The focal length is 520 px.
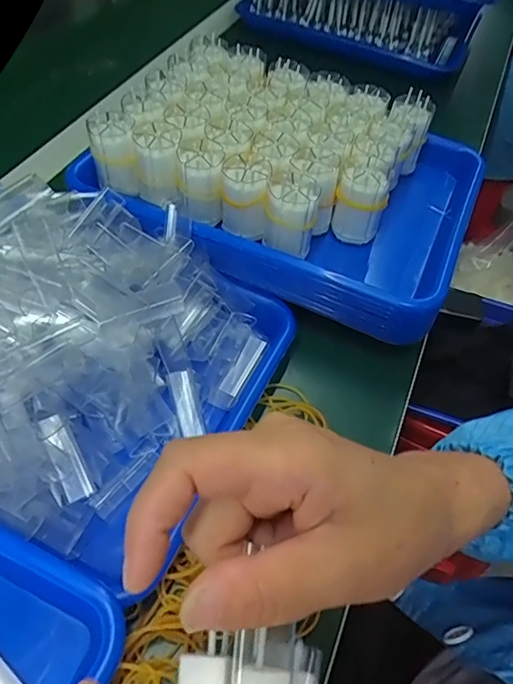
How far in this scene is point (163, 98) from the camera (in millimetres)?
456

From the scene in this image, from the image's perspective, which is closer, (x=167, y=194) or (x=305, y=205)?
(x=305, y=205)

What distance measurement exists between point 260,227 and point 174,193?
0.257 ft

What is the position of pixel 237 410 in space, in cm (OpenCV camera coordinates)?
(-1.4, 5.0, 37.7)

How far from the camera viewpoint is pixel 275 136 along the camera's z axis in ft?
1.430

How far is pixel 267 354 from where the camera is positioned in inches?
15.32

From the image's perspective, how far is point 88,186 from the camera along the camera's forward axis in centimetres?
44.2

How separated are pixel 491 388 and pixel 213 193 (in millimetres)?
520

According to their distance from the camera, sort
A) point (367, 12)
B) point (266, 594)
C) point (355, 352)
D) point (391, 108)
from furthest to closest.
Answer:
point (367, 12) → point (391, 108) → point (355, 352) → point (266, 594)

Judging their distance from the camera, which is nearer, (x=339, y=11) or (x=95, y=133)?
(x=95, y=133)

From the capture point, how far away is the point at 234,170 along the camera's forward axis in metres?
0.400

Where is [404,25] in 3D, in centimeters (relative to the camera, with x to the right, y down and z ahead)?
(21.1, -45.1, 73.9)

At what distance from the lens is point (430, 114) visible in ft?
1.556

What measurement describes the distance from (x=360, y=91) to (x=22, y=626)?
49.9cm

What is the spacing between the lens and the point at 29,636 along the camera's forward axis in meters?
0.283

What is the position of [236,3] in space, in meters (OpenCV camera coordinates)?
(-0.029, -0.494, 0.758)

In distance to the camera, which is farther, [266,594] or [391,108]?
[391,108]

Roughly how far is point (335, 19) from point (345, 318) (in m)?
0.561

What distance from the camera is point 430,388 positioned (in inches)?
27.19

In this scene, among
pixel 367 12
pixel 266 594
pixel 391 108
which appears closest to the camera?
pixel 266 594

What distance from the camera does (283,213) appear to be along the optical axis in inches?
15.27

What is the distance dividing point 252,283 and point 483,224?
123.0 cm

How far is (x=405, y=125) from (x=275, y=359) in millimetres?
247
